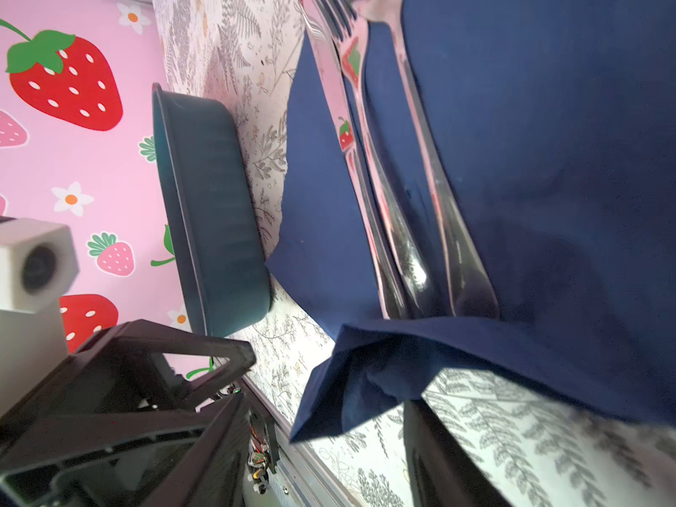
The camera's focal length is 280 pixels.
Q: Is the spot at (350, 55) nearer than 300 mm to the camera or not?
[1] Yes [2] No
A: [1] Yes
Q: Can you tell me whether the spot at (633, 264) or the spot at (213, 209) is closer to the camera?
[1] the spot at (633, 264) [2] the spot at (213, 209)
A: [1] the spot at (633, 264)
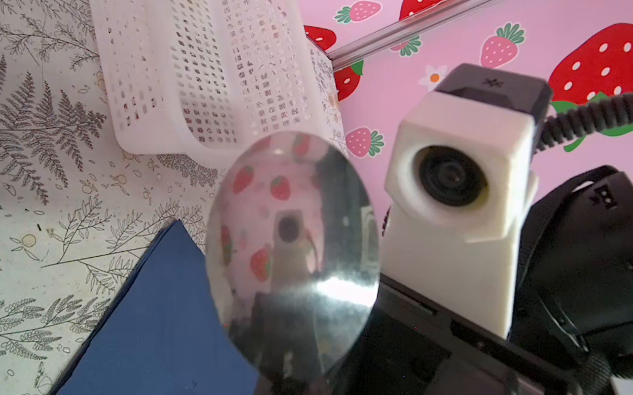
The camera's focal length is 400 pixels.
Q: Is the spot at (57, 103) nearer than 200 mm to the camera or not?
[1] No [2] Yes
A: [1] No
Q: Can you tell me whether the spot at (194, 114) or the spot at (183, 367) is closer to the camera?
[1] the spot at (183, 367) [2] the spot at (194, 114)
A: [1] the spot at (183, 367)
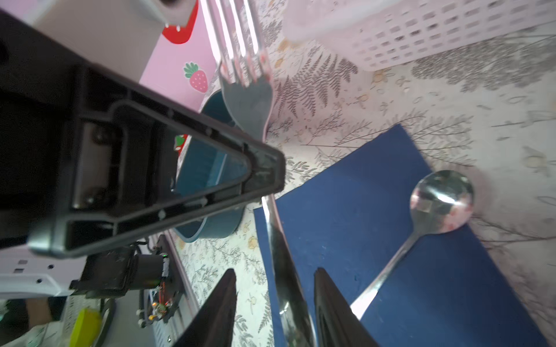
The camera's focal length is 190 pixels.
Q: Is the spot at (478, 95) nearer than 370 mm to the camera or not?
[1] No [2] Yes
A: [2] Yes
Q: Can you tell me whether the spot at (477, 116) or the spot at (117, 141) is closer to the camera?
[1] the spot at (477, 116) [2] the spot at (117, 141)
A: [2] the spot at (117, 141)
